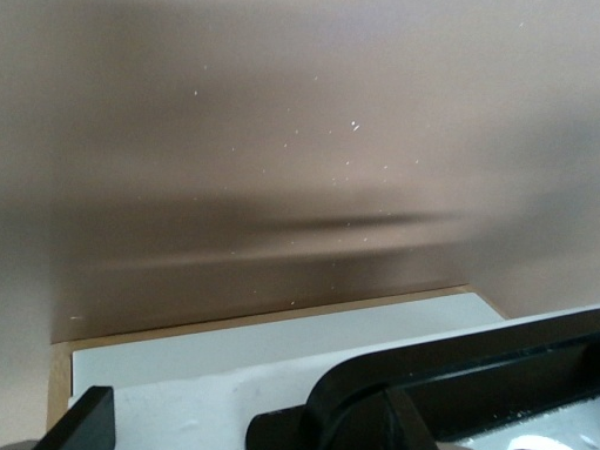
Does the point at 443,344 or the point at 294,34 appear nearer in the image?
the point at 443,344

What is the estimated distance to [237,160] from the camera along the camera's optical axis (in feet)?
0.860

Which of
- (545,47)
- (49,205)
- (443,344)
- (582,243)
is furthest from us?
(582,243)

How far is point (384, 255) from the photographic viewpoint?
1.146 ft

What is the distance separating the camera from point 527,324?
0.209 m

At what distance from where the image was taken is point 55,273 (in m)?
0.256

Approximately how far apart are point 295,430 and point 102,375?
140 millimetres

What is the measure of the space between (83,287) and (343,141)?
0.181 m

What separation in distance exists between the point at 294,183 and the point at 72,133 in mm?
129

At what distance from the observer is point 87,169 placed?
0.231m

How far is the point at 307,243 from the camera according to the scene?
314 millimetres

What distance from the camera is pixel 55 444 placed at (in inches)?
4.43

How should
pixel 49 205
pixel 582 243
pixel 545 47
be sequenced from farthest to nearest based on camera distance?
pixel 582 243
pixel 545 47
pixel 49 205

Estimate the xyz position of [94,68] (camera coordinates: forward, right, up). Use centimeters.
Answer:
(20.7, -9.6, 7.3)

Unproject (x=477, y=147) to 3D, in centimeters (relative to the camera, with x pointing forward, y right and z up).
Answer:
(32.8, 12.5, 5.5)

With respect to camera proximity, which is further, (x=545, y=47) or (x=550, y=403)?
(x=545, y=47)

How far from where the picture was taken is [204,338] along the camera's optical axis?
0.965 feet

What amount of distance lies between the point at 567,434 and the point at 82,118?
0.901 ft

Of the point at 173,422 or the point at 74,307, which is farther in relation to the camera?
the point at 74,307

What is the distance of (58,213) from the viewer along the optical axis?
0.238 meters

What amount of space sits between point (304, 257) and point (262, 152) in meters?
0.088

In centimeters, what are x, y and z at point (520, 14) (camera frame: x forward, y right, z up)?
(27.2, 13.0, 12.4)

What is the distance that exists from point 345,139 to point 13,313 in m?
0.224
